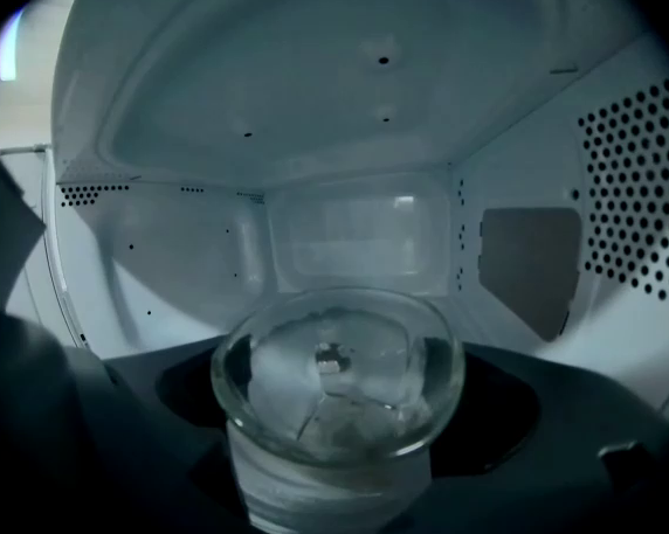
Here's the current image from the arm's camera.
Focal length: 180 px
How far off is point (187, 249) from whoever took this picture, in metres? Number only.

0.175

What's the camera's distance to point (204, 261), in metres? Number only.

0.199

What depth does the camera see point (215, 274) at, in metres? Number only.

0.217

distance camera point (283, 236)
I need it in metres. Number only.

0.320

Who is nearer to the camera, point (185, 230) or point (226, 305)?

point (185, 230)

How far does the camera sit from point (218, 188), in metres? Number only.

0.211

